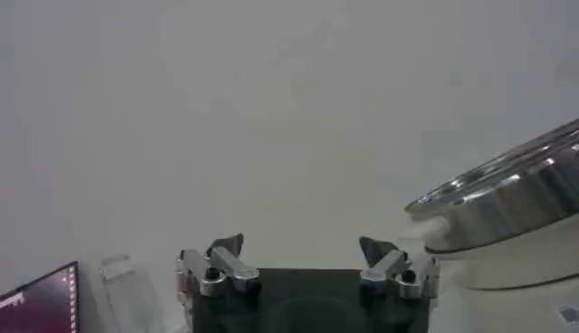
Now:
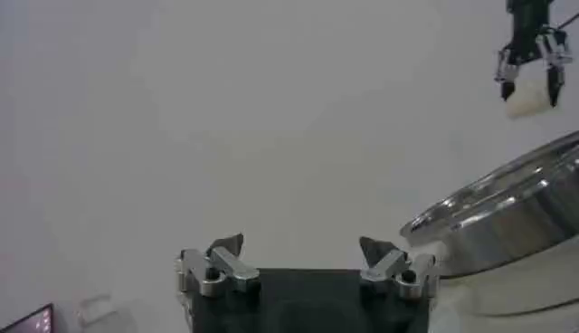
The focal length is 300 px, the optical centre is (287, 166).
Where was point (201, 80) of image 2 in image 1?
[216, 53]
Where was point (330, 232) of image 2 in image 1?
[338, 207]
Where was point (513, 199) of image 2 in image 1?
[517, 176]
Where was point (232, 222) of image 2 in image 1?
[243, 193]
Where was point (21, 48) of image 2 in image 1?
[46, 18]
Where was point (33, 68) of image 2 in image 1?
[57, 38]
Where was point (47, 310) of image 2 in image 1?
[72, 267]
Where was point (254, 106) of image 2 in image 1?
[268, 81]
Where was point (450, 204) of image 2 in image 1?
[458, 184]
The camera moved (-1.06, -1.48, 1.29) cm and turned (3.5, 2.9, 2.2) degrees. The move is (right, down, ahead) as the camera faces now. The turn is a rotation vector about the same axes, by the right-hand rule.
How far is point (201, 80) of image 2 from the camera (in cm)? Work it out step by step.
In image 1: (216, 53)
Lens distortion: small
Without the rotation = (216, 53) rotated by (-3.5, -2.9, -2.2) degrees = (197, 75)
Disparity in y = 75 - 80 = -5 px, too small to triangulate
Depth by eye: about 71.4 cm
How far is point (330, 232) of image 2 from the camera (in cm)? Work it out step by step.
In image 1: (338, 207)
Lens distortion: small
Without the rotation = (338, 207) rotated by (-3.5, -2.9, -2.2) degrees = (325, 224)
Disparity in y = 224 - 232 = -8 px, too small to triangulate
Depth by eye: about 67.4 cm
